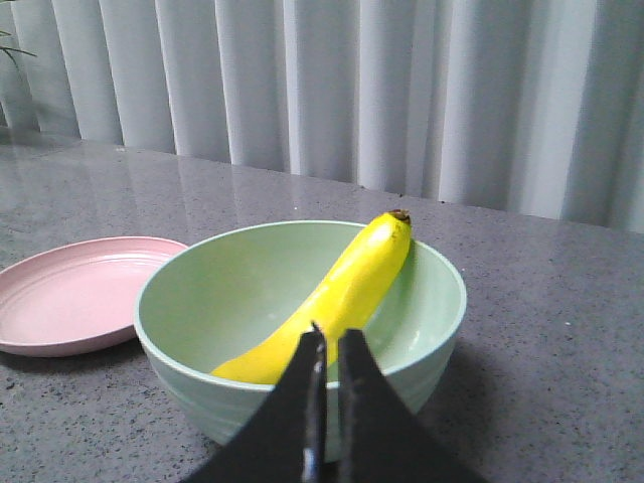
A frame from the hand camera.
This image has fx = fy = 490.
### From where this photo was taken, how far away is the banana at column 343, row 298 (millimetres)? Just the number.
321

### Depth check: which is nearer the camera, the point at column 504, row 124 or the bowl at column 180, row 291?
bowl at column 180, row 291

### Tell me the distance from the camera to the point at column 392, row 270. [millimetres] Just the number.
332

